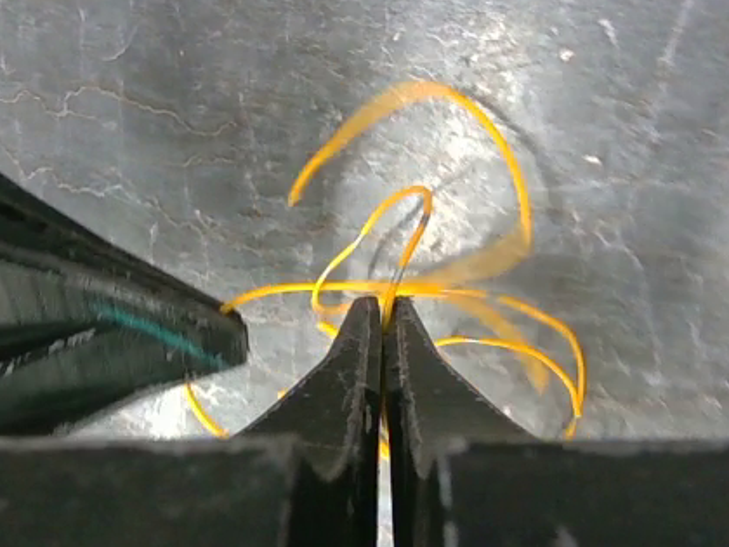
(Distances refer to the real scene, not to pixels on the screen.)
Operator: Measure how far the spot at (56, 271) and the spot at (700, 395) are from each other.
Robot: Best guess: 15.1 cm.
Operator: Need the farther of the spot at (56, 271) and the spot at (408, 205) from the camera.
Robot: The spot at (408, 205) is the farther one.
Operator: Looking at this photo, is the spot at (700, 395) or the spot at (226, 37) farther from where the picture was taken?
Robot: The spot at (226, 37) is more distant.
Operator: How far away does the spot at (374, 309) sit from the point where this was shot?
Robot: Looks like 14.0 cm.
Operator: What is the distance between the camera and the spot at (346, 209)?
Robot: It's about 19.5 cm away.
